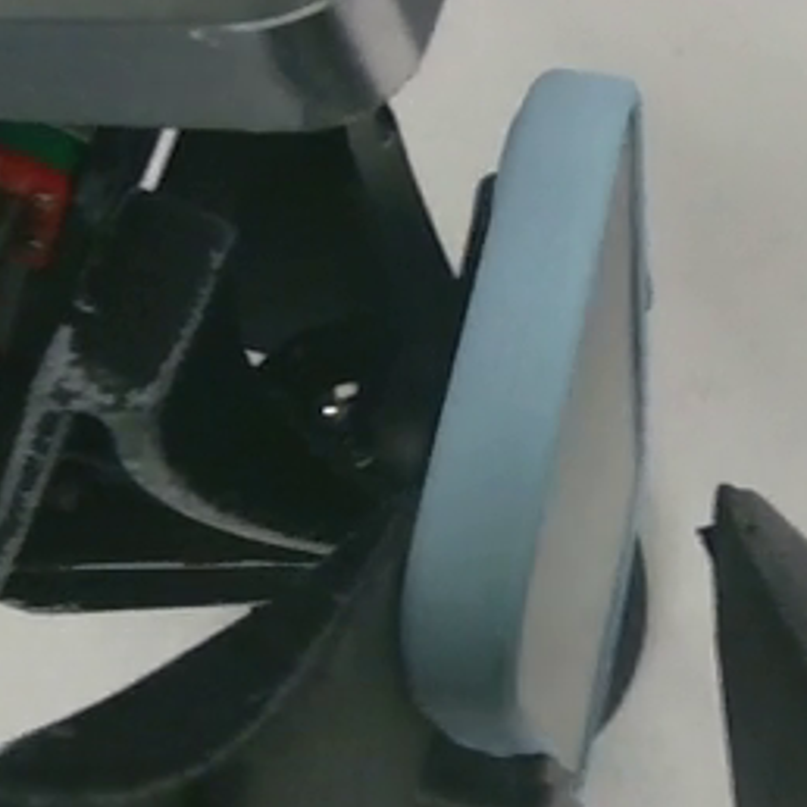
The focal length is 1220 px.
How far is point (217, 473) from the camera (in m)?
0.148
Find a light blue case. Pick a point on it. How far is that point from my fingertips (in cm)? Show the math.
Where the fingertips would meet: at (577, 517), depth ≈ 14.9 cm
Light blue case: at (539, 451), depth ≈ 11.6 cm
Forward = object depth - fingertip depth = 11.6 - 14.9 = -3.3 cm
Right of the fingertips ≈ -0.3 cm
Down from the fingertips ≈ -1.0 cm
Straight-line distance = sqrt(forward^2 + right^2 + down^2) = sqrt((-3.3)^2 + (-0.3)^2 + (-1.0)^2) = 3.5 cm
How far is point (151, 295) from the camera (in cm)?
12.4
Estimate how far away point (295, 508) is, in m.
0.167
